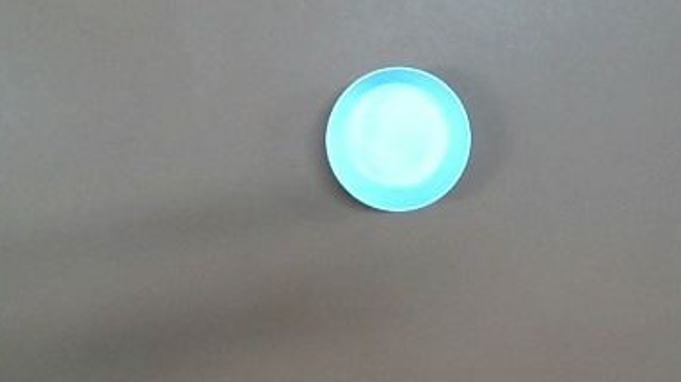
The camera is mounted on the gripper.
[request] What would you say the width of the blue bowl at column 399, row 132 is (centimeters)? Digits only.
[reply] 12.5
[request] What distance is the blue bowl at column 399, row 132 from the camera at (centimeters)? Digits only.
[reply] 60.7
